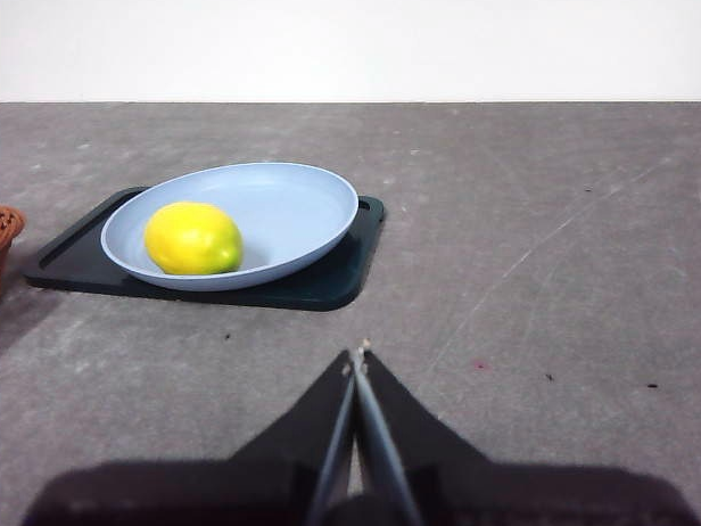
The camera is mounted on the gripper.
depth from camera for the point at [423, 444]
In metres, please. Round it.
I'd estimate 0.08 metres.
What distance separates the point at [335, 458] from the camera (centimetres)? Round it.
I'd say 9 centimetres.
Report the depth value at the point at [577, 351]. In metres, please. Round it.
Looks like 0.30 metres.
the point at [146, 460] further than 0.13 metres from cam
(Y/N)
Y
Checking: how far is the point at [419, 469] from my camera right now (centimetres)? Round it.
Somewhere near 7 centimetres.
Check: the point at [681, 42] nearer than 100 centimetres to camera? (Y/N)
Y
